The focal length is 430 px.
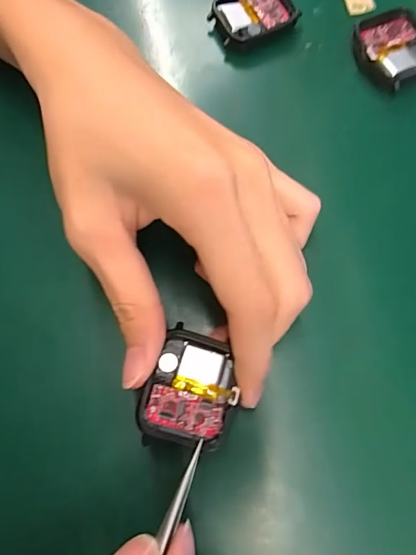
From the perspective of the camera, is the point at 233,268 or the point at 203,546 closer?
the point at 233,268

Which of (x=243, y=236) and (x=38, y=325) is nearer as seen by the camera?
(x=243, y=236)

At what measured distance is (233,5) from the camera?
0.816ft

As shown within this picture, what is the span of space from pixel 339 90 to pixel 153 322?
180 millimetres

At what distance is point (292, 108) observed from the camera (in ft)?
0.852

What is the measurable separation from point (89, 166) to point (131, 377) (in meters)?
0.082

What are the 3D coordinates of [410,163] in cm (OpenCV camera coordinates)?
(11.2, -6.3, 23.8)

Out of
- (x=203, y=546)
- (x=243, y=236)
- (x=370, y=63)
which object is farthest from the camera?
(x=370, y=63)

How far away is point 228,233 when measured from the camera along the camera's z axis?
0.147 meters

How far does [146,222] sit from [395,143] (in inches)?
6.14

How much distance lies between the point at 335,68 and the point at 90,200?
6.80 inches

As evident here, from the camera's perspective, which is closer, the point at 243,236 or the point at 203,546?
the point at 243,236

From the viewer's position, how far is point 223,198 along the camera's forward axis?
14.4 centimetres

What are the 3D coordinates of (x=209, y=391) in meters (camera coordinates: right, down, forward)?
(0.001, 0.046, 0.177)

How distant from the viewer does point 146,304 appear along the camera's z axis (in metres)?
0.168

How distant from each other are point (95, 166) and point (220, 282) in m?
0.064

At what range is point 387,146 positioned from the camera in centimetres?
24.2

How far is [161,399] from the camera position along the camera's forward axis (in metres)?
0.171

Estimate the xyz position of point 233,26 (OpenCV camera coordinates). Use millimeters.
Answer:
(15, -141, 244)

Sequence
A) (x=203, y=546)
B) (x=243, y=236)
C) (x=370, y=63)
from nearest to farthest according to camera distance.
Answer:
(x=243, y=236) → (x=203, y=546) → (x=370, y=63)

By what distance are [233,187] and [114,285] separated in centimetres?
6.0

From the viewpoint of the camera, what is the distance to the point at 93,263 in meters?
0.169

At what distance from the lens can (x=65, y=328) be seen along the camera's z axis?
211 mm
